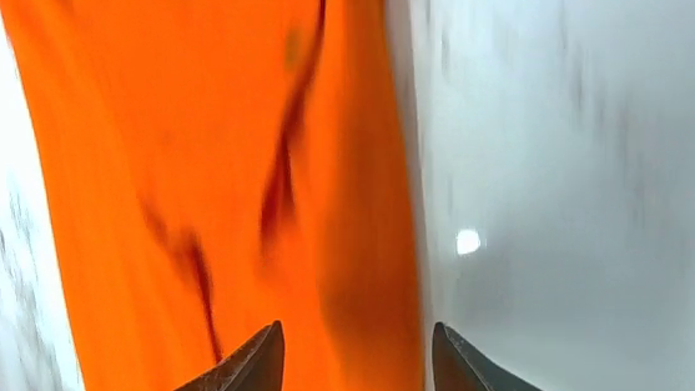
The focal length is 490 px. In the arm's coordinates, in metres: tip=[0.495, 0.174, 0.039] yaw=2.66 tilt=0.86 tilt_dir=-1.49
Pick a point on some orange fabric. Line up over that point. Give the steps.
Orange fabric: pixel (213, 106)
Where the gripper would land: (374, 329)
Gap right in the picture: about -0.065 m
Gap up in the picture: about 0.074 m
Picture right, in the arm's axes = (cos(yaw), sin(yaw)) = (cos(2.66), sin(2.66)) = (-0.886, 0.463)
Picture up, in the arm's axes = (-sin(yaw), cos(yaw)) = (-0.463, -0.886)
Move = gap right * picture right + gap up * picture up = -0.065 * (-0.886, 0.463) + 0.074 * (-0.463, -0.886) = (0.023, -0.096) m
Target = tip + move = (0.495, 0.174) + (0.023, -0.096) = (0.518, 0.078) m
Distance to move = sqrt(0.023^2 + (-0.096)^2) = 0.099 m
Lined up before the move (within 0.02 m)? 0.099 >= 0.02, so no
